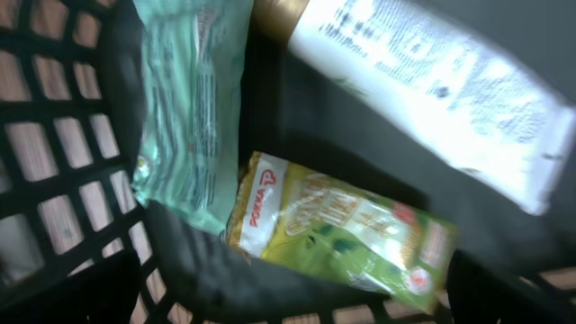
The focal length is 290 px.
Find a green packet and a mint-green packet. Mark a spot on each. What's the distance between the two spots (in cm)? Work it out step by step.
Green packet: pixel (310, 223), depth ≈ 16.4 cm
Mint-green packet: pixel (194, 28), depth ≈ 14.6 cm
Gap in the image plane ≈ 11.8 cm
Depth gap = 16.4 - 14.6 = 1.8 cm
Distance = sqrt(gap in the image plane^2 + depth gap^2) = sqrt(11.8^2 + 1.8^2) = 11.9 cm
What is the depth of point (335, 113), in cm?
19.6
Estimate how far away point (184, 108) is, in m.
0.161
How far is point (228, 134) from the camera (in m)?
0.158
